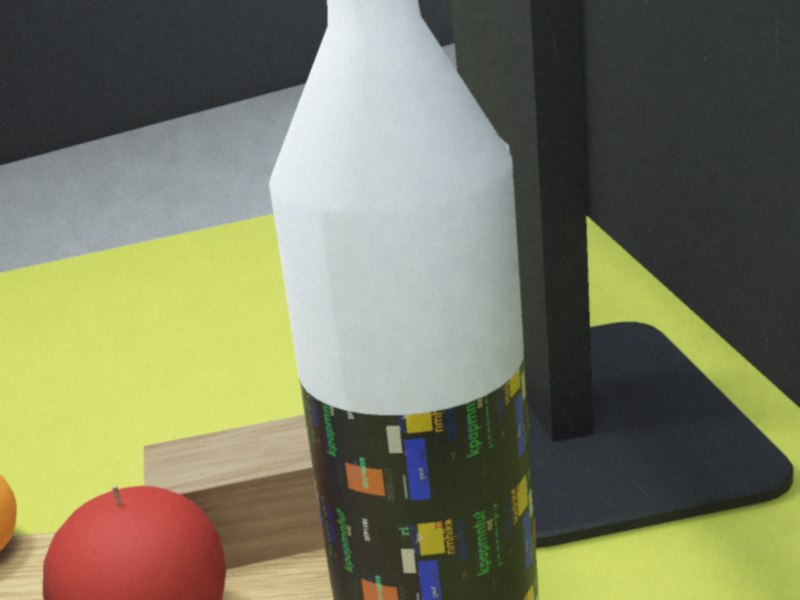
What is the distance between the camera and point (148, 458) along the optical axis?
1.940ft

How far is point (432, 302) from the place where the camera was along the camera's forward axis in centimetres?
38.0

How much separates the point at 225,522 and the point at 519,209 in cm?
23.5

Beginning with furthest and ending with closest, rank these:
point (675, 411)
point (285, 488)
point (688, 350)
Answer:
point (688, 350), point (675, 411), point (285, 488)

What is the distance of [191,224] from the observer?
2957mm

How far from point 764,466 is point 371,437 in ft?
0.95

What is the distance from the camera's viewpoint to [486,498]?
1.374 feet

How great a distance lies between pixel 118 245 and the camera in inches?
112.72

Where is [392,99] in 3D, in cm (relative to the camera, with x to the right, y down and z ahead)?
(-0.2, -6.6, 36.7)

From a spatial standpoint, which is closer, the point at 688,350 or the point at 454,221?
the point at 454,221

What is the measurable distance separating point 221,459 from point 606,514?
202mm

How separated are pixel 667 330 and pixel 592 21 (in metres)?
0.30

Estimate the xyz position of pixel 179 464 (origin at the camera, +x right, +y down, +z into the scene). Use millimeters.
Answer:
(-115, 86, 583)

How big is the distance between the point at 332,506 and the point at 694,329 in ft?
1.39

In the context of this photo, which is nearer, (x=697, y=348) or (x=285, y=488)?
(x=285, y=488)

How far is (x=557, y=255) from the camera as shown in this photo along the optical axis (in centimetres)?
60.1

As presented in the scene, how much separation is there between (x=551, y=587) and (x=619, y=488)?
0.260ft

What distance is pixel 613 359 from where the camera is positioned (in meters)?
0.73

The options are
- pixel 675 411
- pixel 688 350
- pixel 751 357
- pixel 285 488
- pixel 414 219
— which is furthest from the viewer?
pixel 688 350

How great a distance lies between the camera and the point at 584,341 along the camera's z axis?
625 millimetres

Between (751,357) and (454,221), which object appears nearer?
(454,221)

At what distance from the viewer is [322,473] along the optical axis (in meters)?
0.43

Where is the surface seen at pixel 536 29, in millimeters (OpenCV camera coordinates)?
(67, -133, 551)
